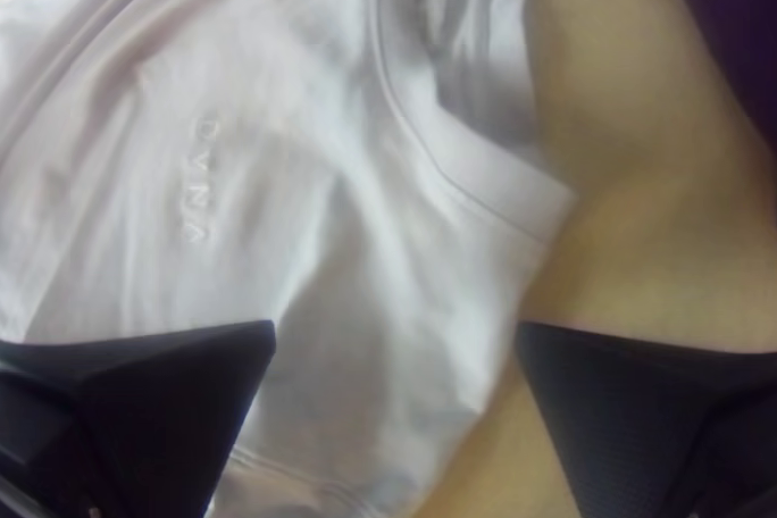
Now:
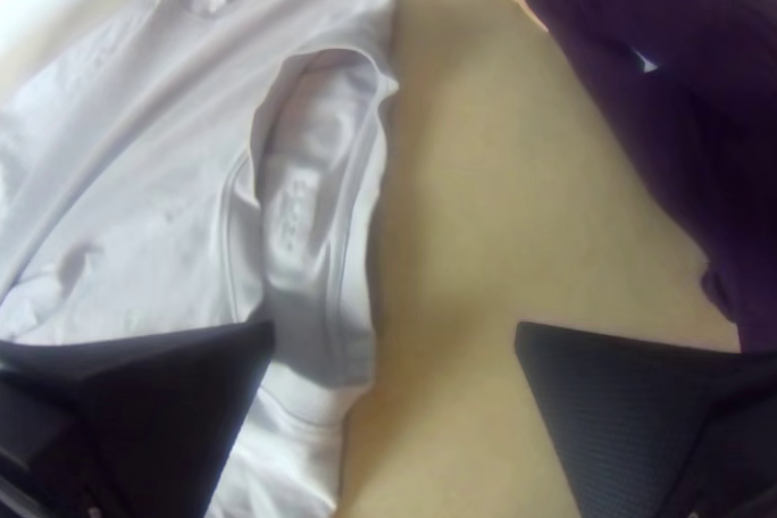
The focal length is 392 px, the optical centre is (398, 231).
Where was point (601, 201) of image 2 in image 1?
[691, 106]
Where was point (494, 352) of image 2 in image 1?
[573, 258]
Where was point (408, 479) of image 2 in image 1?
[444, 420]
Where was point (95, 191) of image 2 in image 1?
[90, 54]
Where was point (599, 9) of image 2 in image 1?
out of view
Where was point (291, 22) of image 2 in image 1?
out of view
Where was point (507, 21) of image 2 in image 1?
out of view
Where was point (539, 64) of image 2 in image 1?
out of view
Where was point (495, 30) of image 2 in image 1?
out of view
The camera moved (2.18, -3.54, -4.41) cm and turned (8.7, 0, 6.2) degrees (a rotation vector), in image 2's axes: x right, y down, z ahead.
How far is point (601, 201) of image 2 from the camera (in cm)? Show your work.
Match in image 1: (691, 106)
Lens distortion: too large to triangulate
Depth by eye ~ 18.9 cm
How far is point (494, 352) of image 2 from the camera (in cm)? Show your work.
Match in image 1: (573, 258)
Lens distortion: too large to triangulate
Depth by eye ~ 18.0 cm
